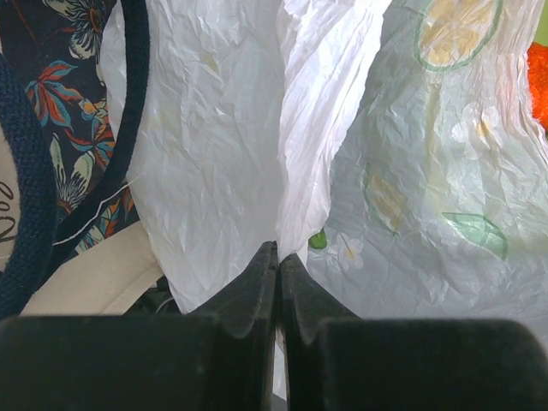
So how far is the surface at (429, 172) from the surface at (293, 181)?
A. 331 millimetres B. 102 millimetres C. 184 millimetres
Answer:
C
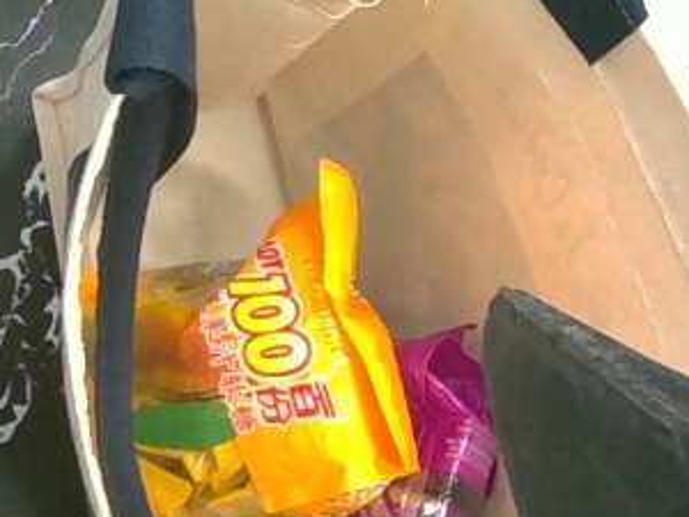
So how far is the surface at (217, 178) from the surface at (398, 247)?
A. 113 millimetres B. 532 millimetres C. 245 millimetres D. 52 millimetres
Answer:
A
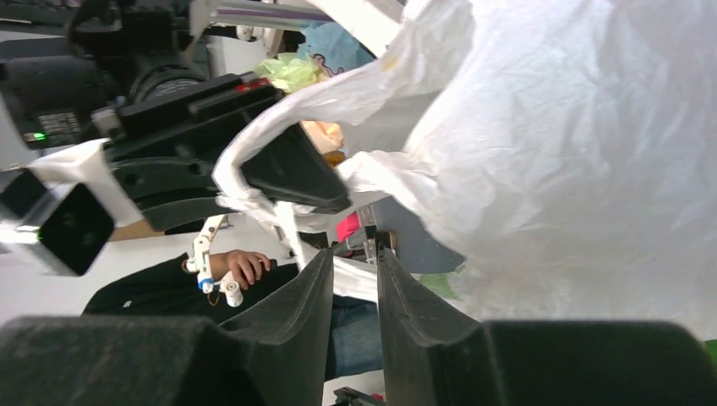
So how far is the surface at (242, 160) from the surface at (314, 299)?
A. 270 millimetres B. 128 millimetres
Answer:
B
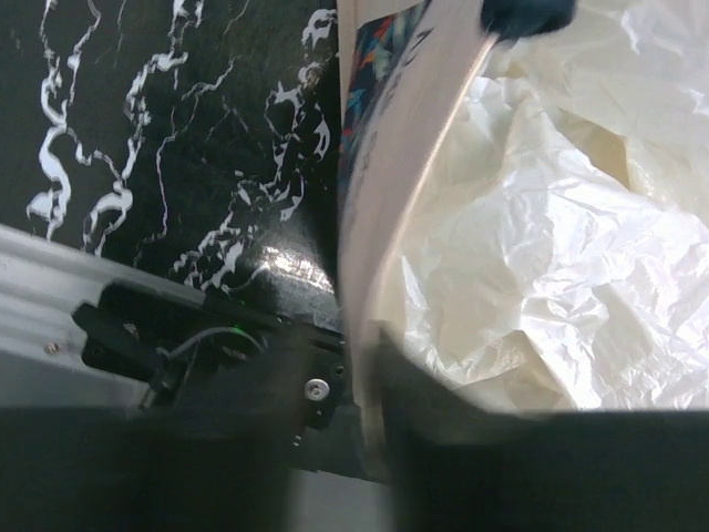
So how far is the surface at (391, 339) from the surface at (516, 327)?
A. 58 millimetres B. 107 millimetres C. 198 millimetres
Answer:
A
